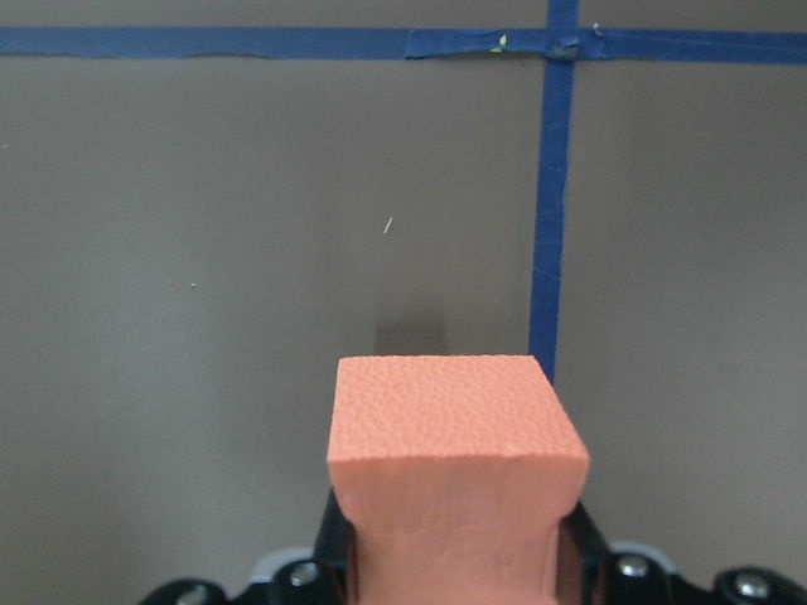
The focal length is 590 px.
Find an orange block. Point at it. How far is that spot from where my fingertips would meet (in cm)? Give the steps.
Where the fingertips would meet: at (449, 514), depth: about 16.0 cm
Orange block: at (458, 456), depth: about 13.2 cm
Ahead = object depth - fingertip depth = 13.2 - 16.0 = -2.8 cm
Right of the fingertips: about 0.0 cm
Down from the fingertips: about -2.3 cm
Distance = sqrt(ahead^2 + right^2 + down^2) = sqrt((-2.8)^2 + 0.0^2 + (-2.3)^2) = 3.6 cm
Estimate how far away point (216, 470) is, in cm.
21.3
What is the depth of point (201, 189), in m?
0.197
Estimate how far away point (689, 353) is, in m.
0.208
